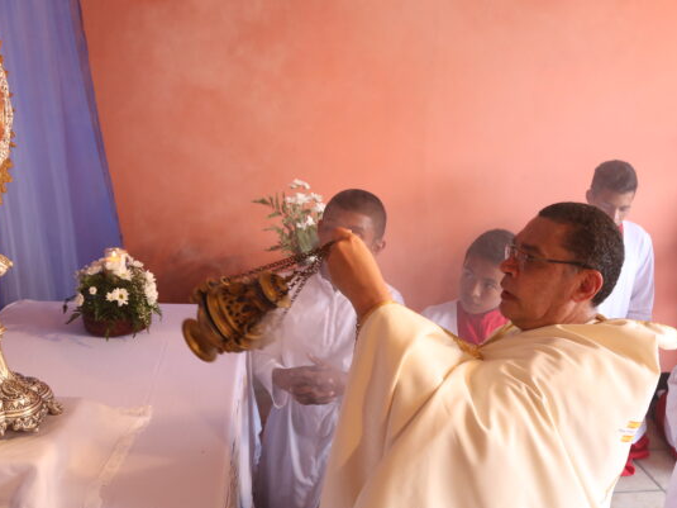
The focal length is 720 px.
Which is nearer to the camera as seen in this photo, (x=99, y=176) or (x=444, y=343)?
(x=444, y=343)

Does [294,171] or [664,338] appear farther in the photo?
[294,171]

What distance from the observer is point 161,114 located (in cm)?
442

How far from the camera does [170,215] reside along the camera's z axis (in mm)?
4556

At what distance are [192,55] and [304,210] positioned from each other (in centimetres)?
121

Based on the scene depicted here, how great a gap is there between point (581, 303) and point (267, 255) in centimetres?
307

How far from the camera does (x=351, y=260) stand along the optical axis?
5.53ft

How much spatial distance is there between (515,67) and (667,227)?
1668 mm

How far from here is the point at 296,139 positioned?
4.61 metres

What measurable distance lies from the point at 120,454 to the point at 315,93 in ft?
9.74

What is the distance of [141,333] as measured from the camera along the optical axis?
327cm

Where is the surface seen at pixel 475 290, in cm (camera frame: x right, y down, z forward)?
(76, 21, 403)

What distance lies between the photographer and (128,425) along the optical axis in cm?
231

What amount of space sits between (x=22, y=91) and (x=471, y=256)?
8.22 ft

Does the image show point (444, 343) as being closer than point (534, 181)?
Yes

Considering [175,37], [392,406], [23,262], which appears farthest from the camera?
[175,37]

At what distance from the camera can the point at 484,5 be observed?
4.67 meters

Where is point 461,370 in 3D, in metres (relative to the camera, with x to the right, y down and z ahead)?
(0.28, 0.27, 1.64)

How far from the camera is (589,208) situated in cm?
185

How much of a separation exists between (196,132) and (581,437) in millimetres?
3393

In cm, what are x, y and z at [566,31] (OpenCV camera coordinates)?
(150, -147, 479)

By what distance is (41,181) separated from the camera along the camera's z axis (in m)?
3.77

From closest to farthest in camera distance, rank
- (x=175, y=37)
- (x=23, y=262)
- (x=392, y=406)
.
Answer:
1. (x=392, y=406)
2. (x=23, y=262)
3. (x=175, y=37)
